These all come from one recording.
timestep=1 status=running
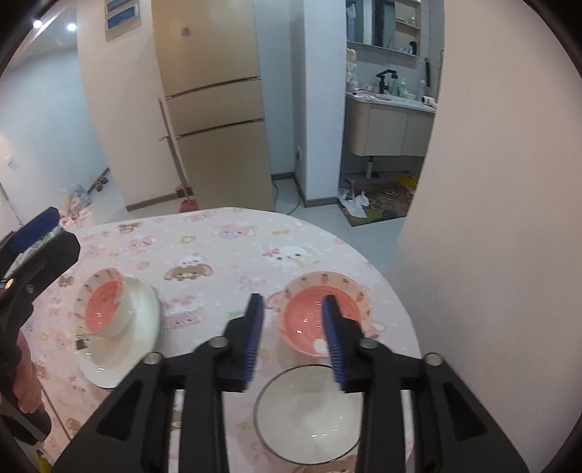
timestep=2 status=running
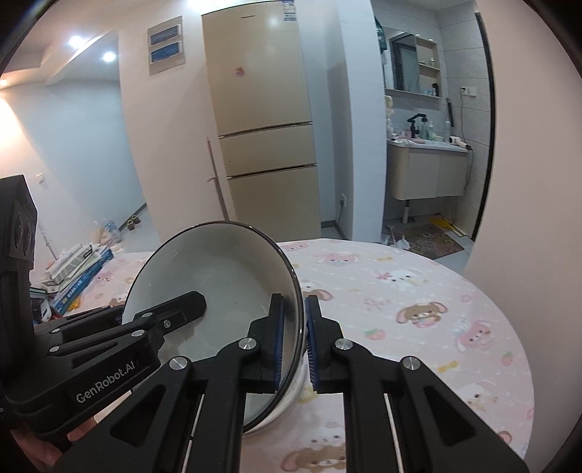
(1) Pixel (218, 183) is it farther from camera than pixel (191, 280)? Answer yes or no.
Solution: yes
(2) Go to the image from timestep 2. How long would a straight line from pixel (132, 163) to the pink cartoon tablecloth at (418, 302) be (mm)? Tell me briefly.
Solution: Close to 4125 millimetres.
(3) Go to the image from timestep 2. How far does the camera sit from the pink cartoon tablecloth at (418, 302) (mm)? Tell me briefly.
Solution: I'd say 328 millimetres.
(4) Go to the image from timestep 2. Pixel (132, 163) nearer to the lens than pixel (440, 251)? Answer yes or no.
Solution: no
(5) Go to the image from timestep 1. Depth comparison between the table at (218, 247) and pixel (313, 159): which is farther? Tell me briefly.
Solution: Probably pixel (313, 159).
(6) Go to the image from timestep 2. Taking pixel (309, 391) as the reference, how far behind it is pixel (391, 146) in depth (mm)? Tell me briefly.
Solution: Looks like 1090 millimetres.
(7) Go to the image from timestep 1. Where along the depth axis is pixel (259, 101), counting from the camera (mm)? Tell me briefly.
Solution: Its depth is about 1001 millimetres.
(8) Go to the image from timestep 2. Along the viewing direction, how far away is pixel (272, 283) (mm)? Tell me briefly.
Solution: About 129 millimetres from the camera.
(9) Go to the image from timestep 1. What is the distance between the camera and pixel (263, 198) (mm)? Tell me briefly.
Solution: 1468 millimetres or so.
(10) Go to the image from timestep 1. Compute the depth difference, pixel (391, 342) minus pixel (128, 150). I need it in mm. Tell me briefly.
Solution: Something like -1114 millimetres.
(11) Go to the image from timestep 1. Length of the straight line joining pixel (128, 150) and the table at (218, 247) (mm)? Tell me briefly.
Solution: My estimate is 1736 millimetres.
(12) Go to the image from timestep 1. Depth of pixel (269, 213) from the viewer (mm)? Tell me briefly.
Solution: 492 millimetres, roughly.
